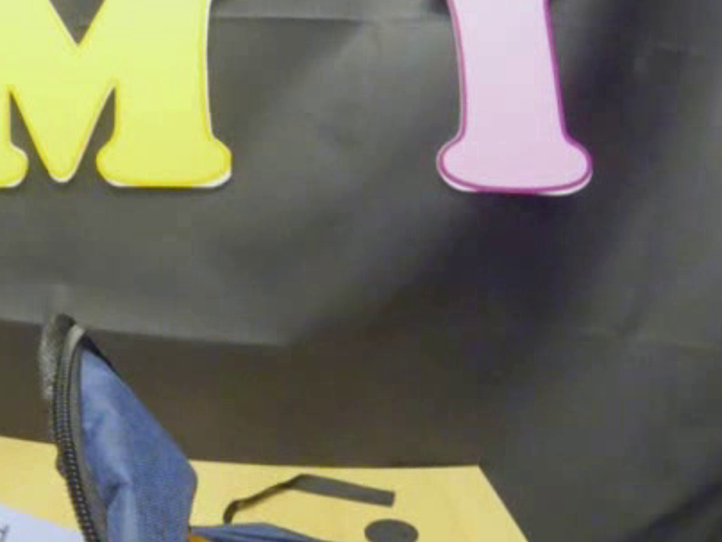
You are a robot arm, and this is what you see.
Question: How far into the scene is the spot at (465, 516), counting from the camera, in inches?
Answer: ~23.2 inches

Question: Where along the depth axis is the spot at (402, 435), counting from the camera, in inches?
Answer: ~26.1 inches

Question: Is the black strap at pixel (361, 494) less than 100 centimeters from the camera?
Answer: Yes

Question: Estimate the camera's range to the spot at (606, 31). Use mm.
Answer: ~576 millimeters

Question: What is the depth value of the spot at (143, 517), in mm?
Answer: ~108 millimeters

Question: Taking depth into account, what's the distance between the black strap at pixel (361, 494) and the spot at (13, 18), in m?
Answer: ~0.760 meters

